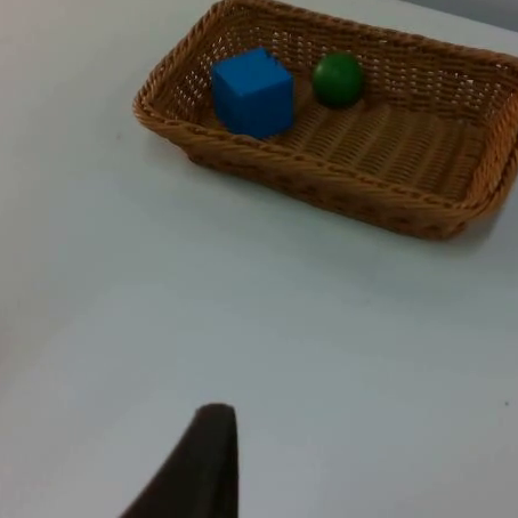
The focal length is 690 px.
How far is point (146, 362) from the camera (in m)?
0.453
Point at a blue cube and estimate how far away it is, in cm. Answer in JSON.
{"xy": [251, 83], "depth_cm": 54.1}
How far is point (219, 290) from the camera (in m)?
0.491
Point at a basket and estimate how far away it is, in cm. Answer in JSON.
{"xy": [421, 159], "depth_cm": 56.4}
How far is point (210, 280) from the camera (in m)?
0.497
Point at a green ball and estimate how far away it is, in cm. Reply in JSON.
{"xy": [338, 79], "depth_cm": 58.5}
